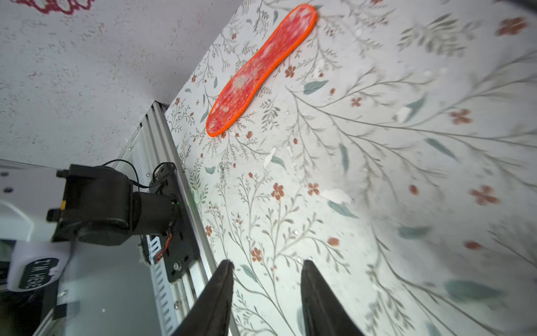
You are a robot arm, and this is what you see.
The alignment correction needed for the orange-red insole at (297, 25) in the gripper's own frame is 0.04m to the right and 0.14m up.
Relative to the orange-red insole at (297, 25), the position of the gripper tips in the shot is lower.
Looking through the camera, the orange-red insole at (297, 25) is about 0.28m away.
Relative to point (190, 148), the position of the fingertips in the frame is lower.
